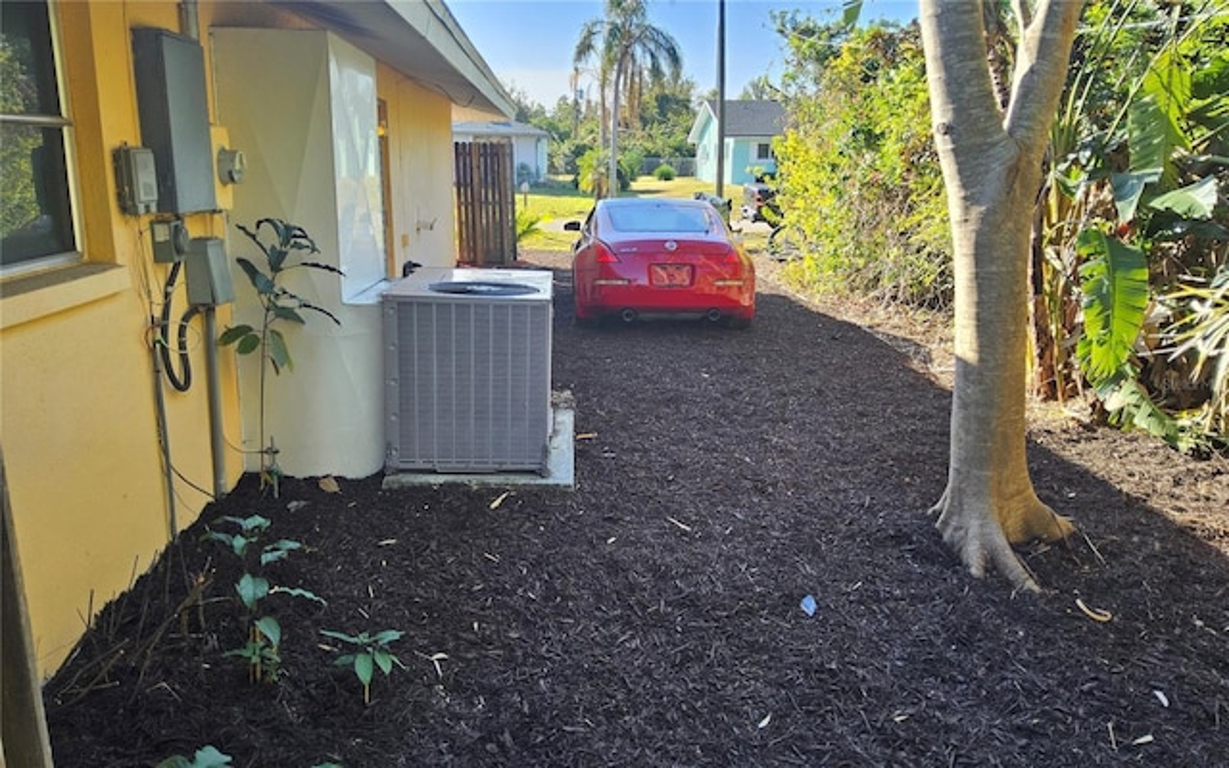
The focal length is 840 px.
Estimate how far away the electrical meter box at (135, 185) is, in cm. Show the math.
Opposite edges: (133, 146), (139, 216)
Actual size ≈ 27.4 cm
Size in the image = sqrt((139 - 133)^2 + (216 - 146)^2) = 70 px
Depth = focal length * actual size / size in the image = 840 * 27.4 / 70 = 328.8 cm
